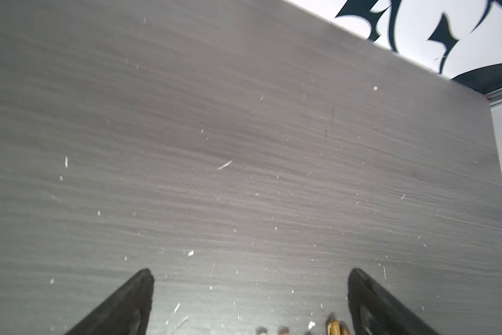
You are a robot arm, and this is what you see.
Prompt: Would the gripper still be short of the tan pen at [334, 334] after advancing 5.5 inches in the direction it points?
[A] Yes
[B] No
Response: B

Prompt: Work out whether, in its camera frame, the gripper shifts up or down to point straight at the tan pen at [334, 334].
[A] down
[B] up
Response: A

Prompt: Is it a move to the right to line the TCP up with the tan pen at [334, 334]?
[A] Yes
[B] No
Response: A

